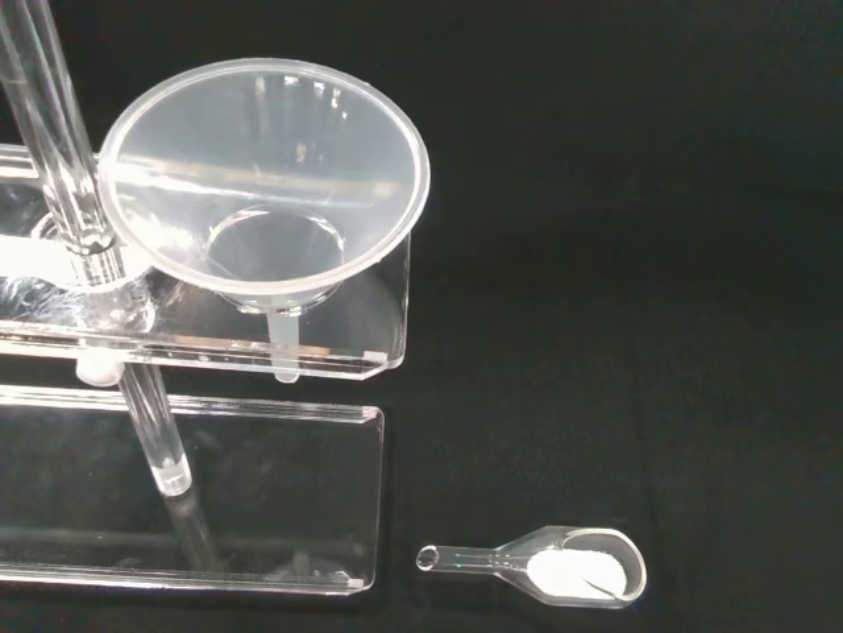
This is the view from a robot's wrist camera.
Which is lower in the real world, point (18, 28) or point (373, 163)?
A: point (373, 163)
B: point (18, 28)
A
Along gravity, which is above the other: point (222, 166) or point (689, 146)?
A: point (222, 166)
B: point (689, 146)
A
